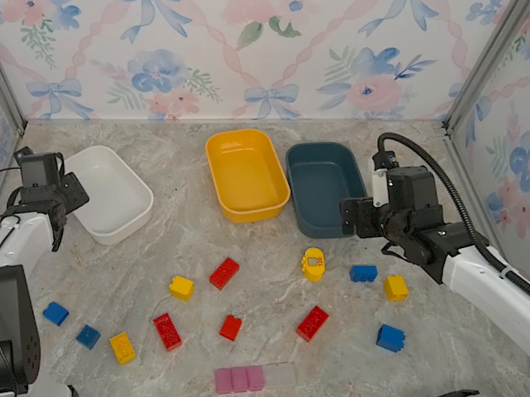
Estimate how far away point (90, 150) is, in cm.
108.8
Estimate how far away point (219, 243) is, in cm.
99.9
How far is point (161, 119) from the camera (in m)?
1.26
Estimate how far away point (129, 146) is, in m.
1.18
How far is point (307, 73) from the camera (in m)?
1.15
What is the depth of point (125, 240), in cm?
99.9
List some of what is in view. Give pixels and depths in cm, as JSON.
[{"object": "yellow square lego", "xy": [181, 288], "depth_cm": 90.9}, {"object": "yellow rounded 120 lego", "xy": [314, 258], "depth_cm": 94.6}, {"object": "dark blue lego", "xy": [88, 336], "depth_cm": 85.8}, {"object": "red lego", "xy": [316, 316], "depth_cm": 88.0}, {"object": "yellow plastic container", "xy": [247, 176], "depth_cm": 116.4}, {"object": "red small lego", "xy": [231, 325], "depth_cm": 88.1}]
